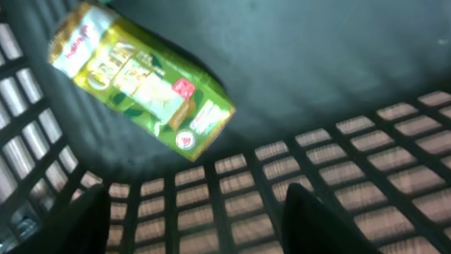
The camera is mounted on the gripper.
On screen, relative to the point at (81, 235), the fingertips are higher.
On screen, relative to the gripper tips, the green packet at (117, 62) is higher.
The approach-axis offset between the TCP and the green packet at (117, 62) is 13.7 cm.
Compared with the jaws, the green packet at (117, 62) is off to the left.
